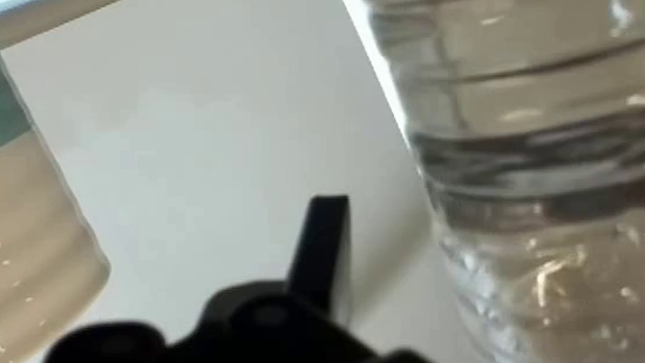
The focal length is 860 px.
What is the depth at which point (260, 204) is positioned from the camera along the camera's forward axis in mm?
1232

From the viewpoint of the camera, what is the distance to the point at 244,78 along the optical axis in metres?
1.20

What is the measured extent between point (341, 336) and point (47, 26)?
966 mm

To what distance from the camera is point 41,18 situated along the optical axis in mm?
1006

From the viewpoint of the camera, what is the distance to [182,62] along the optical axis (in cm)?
112.9

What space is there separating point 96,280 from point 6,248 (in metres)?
0.04

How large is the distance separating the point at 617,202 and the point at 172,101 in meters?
1.03

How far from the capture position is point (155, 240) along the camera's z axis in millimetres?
1115

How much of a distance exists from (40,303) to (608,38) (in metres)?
0.27

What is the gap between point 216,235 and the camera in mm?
1182

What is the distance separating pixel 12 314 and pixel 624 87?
0.26m

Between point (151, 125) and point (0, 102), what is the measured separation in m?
0.77

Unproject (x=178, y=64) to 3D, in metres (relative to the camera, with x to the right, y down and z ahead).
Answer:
(-0.182, -0.152, 1.127)

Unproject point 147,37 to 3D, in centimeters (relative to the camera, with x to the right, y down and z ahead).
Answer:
(-21.5, -18.1, 109.3)

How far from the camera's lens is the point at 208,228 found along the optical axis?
1.17m

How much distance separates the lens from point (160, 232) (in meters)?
1.12

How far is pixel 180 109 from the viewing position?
3.710 feet

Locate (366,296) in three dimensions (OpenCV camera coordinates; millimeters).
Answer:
(73, 183, 1396)
